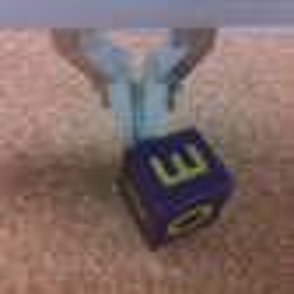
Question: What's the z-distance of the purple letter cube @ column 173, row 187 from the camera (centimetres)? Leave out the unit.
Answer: 14.7

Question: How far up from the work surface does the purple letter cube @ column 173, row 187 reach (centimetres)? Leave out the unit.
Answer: 3.5

